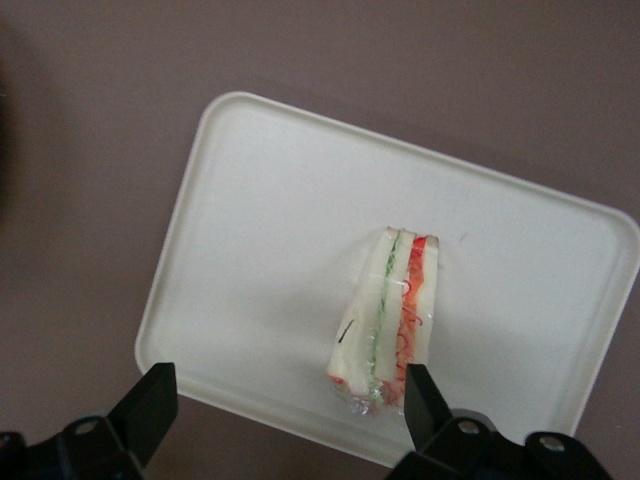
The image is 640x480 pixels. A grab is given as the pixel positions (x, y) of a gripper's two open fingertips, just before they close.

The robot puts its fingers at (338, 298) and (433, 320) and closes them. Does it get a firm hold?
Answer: Yes

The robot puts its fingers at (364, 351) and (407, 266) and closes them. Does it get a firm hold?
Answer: No

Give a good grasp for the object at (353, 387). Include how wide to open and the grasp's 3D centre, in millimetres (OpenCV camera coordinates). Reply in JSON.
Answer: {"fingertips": [[336, 294], [439, 334]], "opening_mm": 83, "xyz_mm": [50, 53, 296]}

